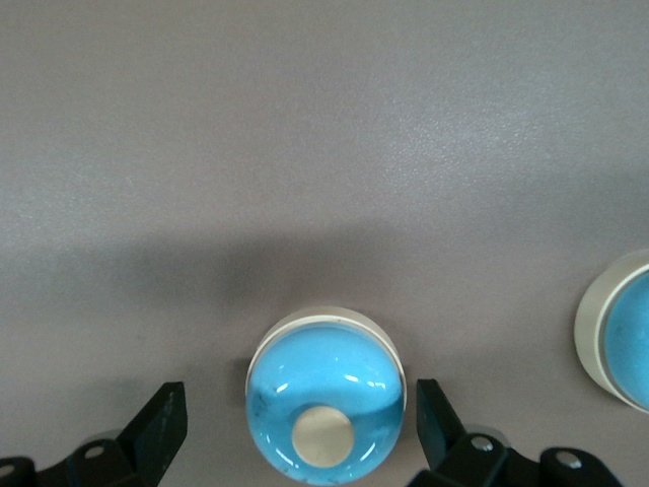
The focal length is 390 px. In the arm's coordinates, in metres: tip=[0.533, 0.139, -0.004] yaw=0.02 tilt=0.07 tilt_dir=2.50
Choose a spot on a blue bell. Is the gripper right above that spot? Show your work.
Blue bell: pixel (325, 399)
Where the gripper would land: (301, 388)
Error right in the picture ~ 0.011 m
Error up in the picture ~ 0.011 m, after correcting for the viewing angle (in raw pixels, the point is below the landing spot)
Picture right, in the arm's axes = (cos(yaw), sin(yaw)) = (cos(0.02), sin(0.02)) = (1.000, 0.020)
Picture up, in the arm's axes = (-sin(yaw), cos(yaw)) = (-0.020, 1.000)
Move = error right * picture right + error up * picture up = 0.011 * (1.000, 0.020) + 0.011 * (-0.020, 1.000) = (0.011, 0.011) m
Target = tip + move = (0.533, 0.139) + (0.011, 0.011) = (0.544, 0.150) m
Distance to move = sqrt(0.011**2 + 0.011**2) = 0.016 m
Lined up (within 0.02 m)? 0.016 < 0.02, so yes
